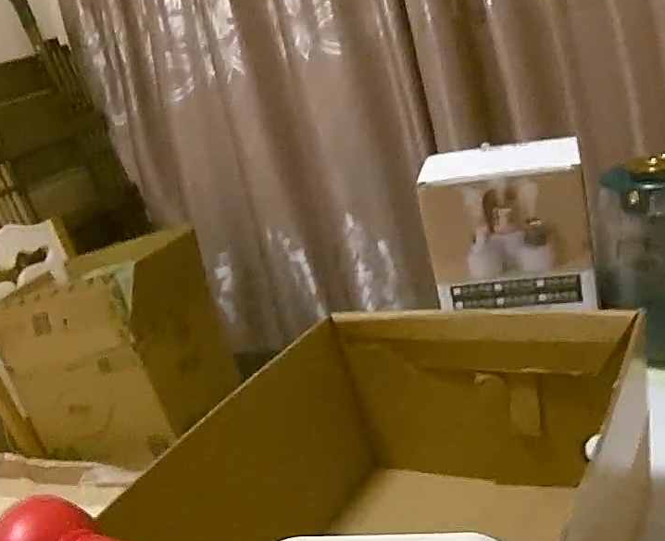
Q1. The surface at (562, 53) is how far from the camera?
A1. 1.38 m

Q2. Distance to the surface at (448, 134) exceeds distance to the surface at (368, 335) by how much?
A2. 0.99 m

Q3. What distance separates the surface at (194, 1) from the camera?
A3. 1.67 m

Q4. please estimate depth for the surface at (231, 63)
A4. 1.69 m

